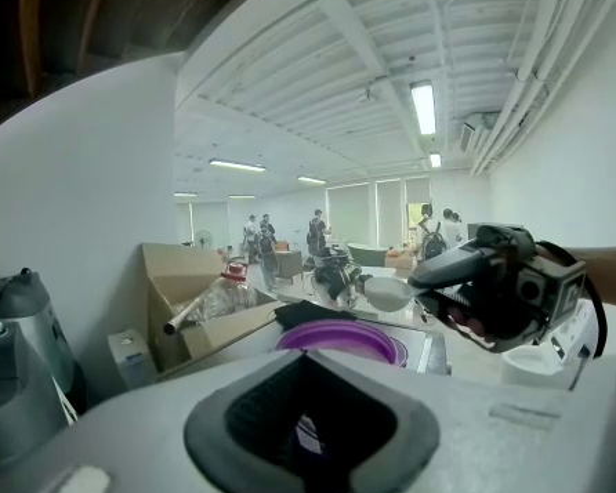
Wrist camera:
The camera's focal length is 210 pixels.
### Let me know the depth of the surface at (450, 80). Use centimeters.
It's about 151.1 cm away.

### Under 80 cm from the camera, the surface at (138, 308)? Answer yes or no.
No.

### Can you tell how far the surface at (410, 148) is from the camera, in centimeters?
Depth: 349.1 cm.

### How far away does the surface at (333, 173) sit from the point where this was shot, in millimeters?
Somewhere near 4158 mm.

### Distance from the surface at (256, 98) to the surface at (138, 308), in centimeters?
Somewhere around 224.7 cm.

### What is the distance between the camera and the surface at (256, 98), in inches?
That's 76.8 in.

